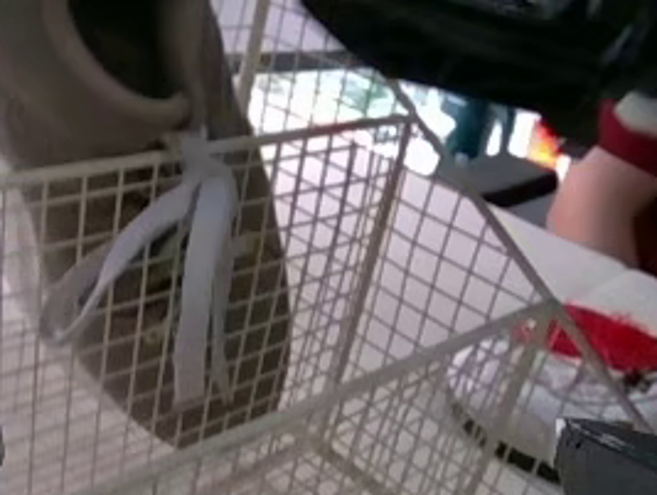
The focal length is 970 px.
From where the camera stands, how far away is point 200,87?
0.27m

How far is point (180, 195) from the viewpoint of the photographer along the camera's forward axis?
0.856 feet

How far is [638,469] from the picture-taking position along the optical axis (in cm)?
8.7

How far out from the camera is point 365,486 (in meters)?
0.41

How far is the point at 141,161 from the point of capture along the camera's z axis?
257 mm

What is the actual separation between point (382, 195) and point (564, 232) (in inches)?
25.27

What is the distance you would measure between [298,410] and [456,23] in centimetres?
10.9

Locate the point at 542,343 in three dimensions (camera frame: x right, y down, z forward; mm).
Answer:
(70, 32, 333)

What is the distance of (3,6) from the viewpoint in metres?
0.22

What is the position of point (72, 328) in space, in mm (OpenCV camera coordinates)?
(-73, 23, 269)

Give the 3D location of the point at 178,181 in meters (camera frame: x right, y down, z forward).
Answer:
(-0.041, -0.018, 0.263)

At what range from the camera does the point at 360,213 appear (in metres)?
0.39

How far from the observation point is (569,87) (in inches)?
11.15

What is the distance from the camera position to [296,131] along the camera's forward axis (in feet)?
0.95
